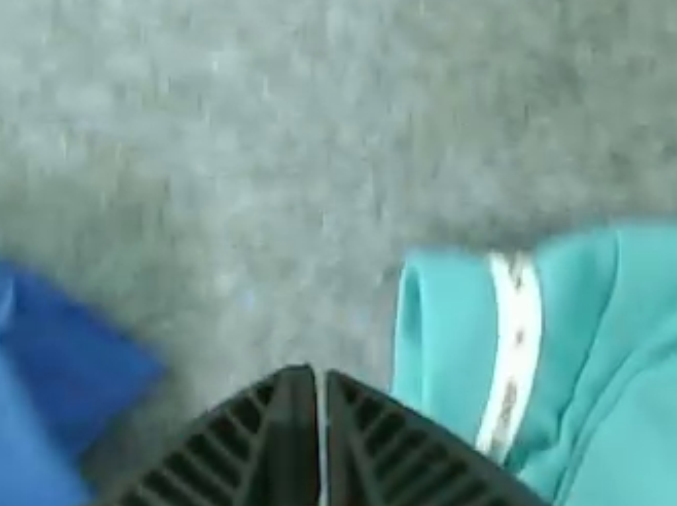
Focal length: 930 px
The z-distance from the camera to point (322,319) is 24.3 cm.
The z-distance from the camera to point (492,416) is 21.4 cm.
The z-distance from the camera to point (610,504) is 22.1 cm.
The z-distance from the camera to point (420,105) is 24.2 cm.
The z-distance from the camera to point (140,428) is 24.5 cm.
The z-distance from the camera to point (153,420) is 24.5 cm.
